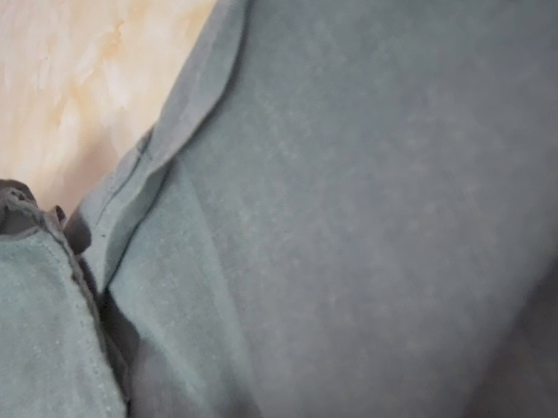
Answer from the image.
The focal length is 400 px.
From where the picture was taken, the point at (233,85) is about 9.8 centimeters away.
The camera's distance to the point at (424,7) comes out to 8.0 centimeters.
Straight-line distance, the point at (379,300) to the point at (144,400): 6.7 centimeters.
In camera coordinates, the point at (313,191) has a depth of 8.4 centimeters.
